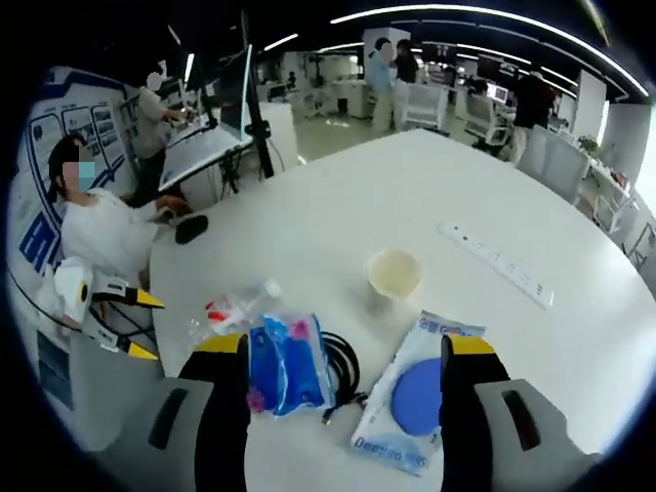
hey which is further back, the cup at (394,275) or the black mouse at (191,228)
The black mouse
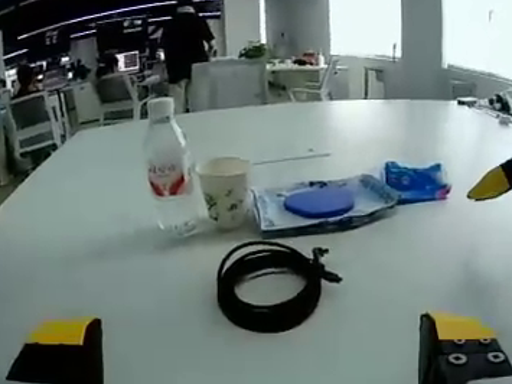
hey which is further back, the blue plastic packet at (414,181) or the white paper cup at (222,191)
The blue plastic packet
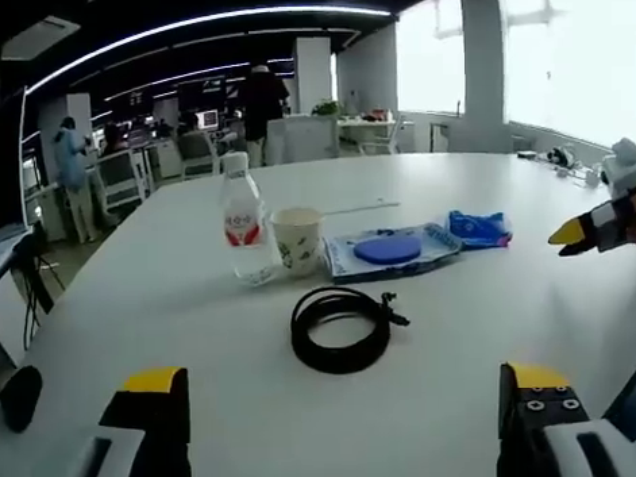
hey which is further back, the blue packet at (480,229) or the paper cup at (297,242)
The blue packet
